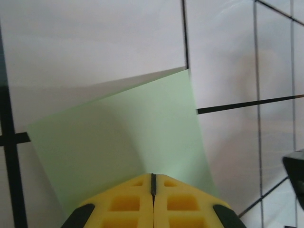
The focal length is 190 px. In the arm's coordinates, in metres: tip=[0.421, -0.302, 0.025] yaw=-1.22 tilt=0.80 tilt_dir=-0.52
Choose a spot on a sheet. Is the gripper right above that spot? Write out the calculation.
Sheet: at (124, 133)
Where the gripper would land: (139, 177)
Error right in the picture ≈ -0.009 m
Error up in the picture ≈ 0.025 m
Picture right, in the arm's axes = (cos(yaw), sin(yaw)) = (cos(-1.22), sin(-1.22)) = (0.344, -0.939)
Picture up, in the arm's axes = (-sin(yaw), cos(yaw)) = (0.939, 0.344)
Move = error right · picture right + error up · picture up = -0.009 · (0.344, -0.939) + 0.025 · (0.939, 0.344) = (0.020, 0.017) m
Target = tip + move = (0.421, -0.302) + (0.020, 0.017) = (0.441, -0.285) m
Length of the move = √(0.020² + 0.017²) = 0.026 m
Lined up (within 0.02 m)? 0.026 ≥ 0.02, so no
